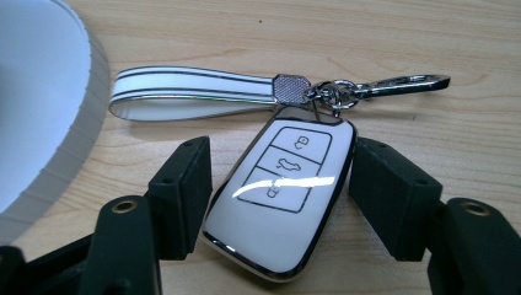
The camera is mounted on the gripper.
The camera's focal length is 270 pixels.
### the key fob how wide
About 1.5 in across.

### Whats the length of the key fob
Probably 2.5 in.

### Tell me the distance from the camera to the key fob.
Its depth is about 3.6 in.

